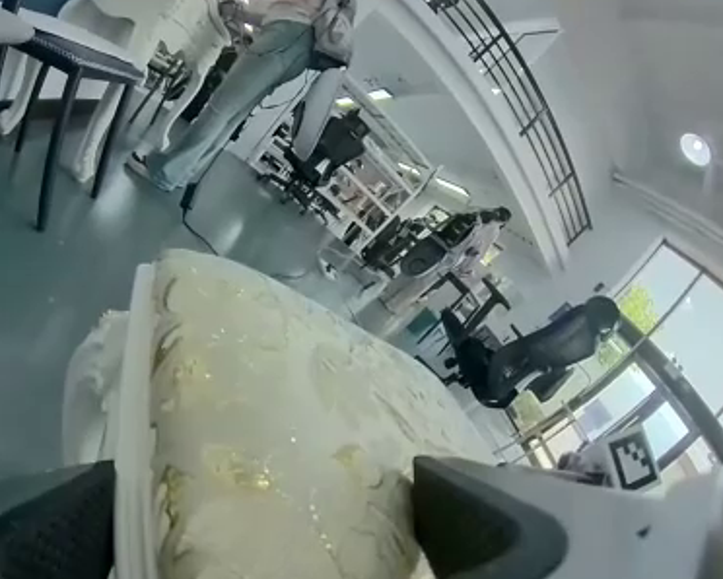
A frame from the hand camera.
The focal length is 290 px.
In camera coordinates, point (x=372, y=115) has a depth of 3.88m.
Between point (x=364, y=319) and point (x=403, y=282), the object deeper in the scene is point (x=403, y=282).
In this photo, of point (x=259, y=150) and point (x=187, y=171), the more distant one is point (x=259, y=150).
Looking through the camera, point (x=175, y=171) is about 1.09m away.
The estimated depth of point (x=298, y=94) from the camera is 3.11m.
